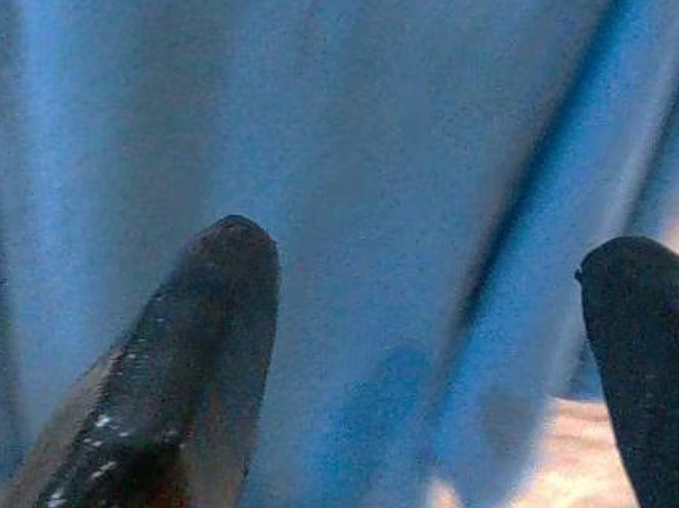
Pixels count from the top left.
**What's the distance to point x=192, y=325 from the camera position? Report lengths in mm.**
About 68 millimeters.

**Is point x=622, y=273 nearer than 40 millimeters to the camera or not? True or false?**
False

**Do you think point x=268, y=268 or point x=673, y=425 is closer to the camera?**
Looks like point x=673, y=425.

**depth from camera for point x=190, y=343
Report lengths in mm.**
Around 66 millimeters.

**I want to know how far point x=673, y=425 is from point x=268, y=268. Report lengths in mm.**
Approximately 54 millimeters.

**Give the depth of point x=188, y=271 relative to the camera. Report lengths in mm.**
Approximately 79 millimeters.

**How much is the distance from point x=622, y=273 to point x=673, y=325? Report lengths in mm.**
Somewhere around 17 millimeters.

